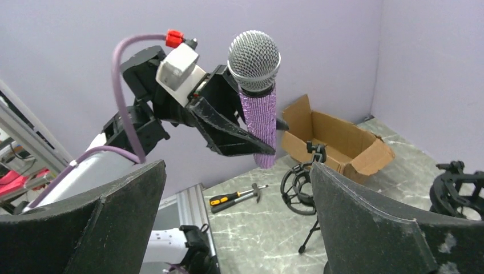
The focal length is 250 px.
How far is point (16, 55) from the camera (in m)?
0.541
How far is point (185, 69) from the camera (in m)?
0.276
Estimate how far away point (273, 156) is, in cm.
35.3
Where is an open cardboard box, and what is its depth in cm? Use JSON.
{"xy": [337, 140], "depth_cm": 83.1}
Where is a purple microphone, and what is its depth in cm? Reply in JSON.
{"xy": [259, 117], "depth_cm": 28.2}
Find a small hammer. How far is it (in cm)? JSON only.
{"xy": [247, 196], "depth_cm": 80.2}
